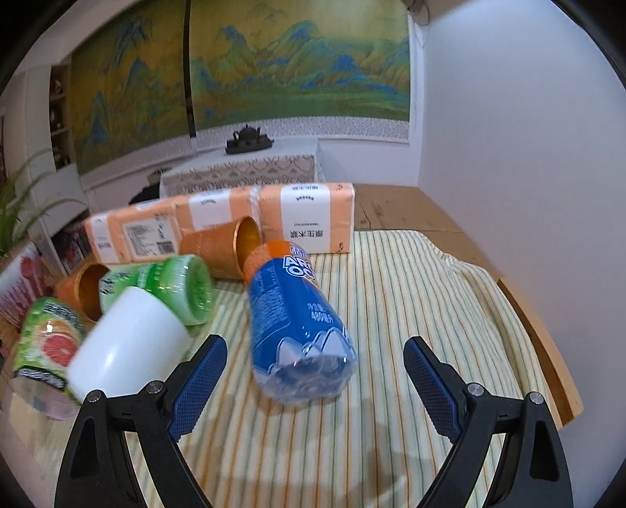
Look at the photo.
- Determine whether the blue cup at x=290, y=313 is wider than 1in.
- yep
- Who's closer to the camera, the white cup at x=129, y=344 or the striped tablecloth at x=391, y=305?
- the white cup
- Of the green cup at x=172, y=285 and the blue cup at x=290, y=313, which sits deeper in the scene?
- the green cup
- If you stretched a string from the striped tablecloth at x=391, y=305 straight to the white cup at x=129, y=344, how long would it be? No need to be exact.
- 23cm
